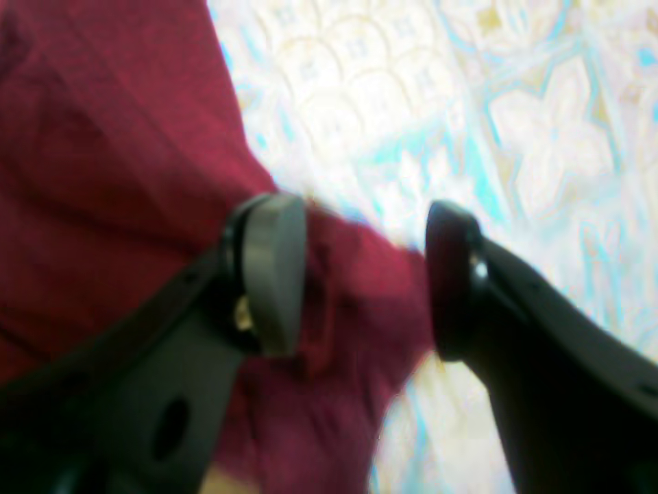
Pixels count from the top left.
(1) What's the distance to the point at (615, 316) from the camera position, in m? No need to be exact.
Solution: From where the picture was taken, the point at (615, 316) is about 0.22 m away.
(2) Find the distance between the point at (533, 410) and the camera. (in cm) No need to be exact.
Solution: The distance from the camera to the point at (533, 410) is 7 cm.
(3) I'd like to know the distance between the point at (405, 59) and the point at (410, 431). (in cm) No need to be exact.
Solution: The actual distance between the point at (405, 59) and the point at (410, 431) is close to 21 cm.
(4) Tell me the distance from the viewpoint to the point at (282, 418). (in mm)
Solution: From where the picture was taken, the point at (282, 418) is about 195 mm away.
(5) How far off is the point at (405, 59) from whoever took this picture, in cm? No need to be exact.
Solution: From the viewpoint of this photo, the point at (405, 59) is 20 cm away.
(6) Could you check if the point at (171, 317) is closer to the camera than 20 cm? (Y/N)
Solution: Y
